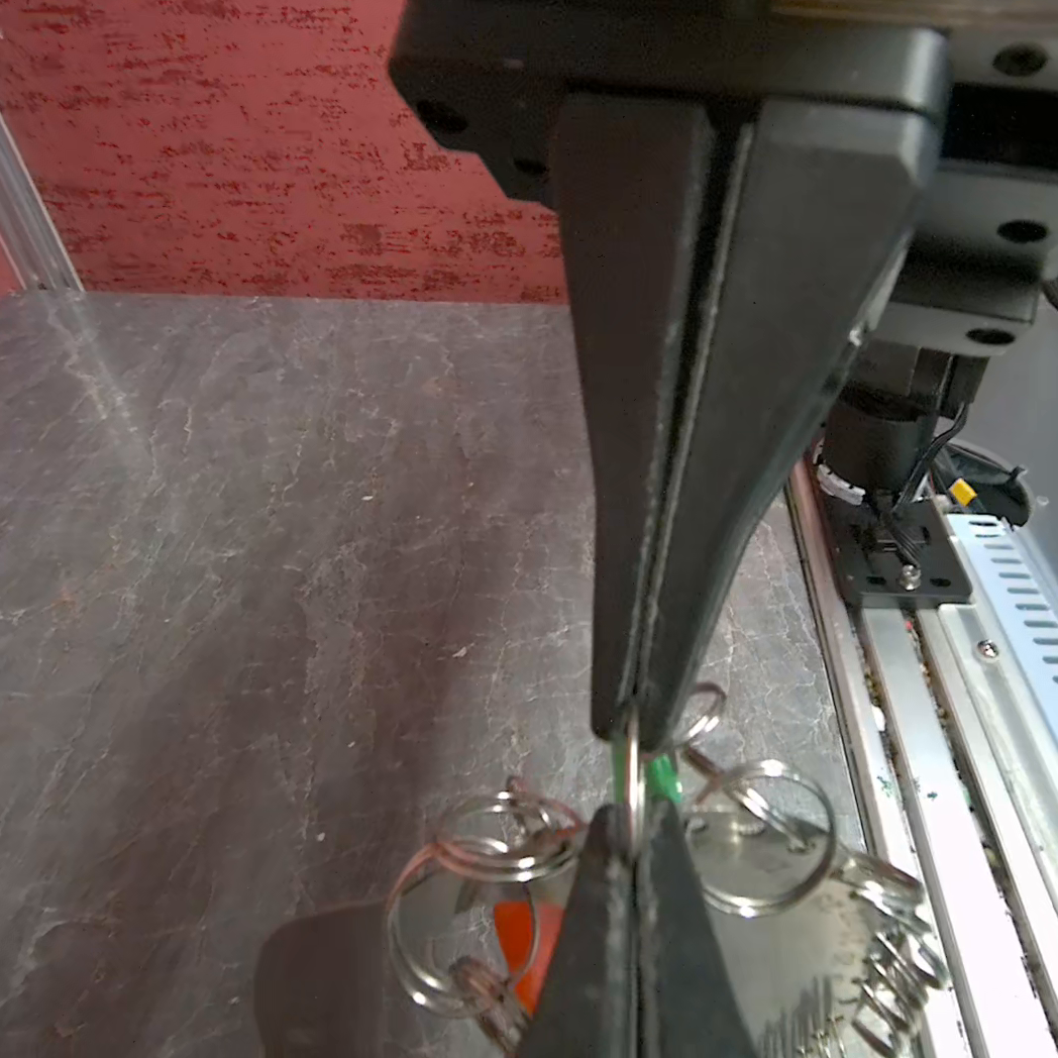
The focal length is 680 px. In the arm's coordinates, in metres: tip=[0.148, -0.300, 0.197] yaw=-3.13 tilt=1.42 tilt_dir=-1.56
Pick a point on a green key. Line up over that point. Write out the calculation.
Green key: at (661, 779)
Spot straight below the gripper: below the image
Error right in the image ≈ 0.005 m
Error up in the image ≈ 0.005 m
Image right, in the arm's axes = (cos(yaw), sin(yaw)) = (cos(-3.13), sin(-3.13)) = (-1.000, -0.012)
Image up, in the arm's axes = (-sin(yaw), cos(yaw)) = (0.012, -1.000)
Move = error right × image right + error up × image up = 0.005 × (-1.000, -0.012) + 0.005 × (0.012, -1.000) = (-0.005, -0.005) m
Goal = tip + move = (0.148, -0.300) + (-0.005, -0.005) = (0.143, -0.305) m
Length of the move = √((-0.005)² + (-0.005)²) = 0.007 m
Lined up before the move (within 0.02 m)? 0.007 < 0.02, so yes
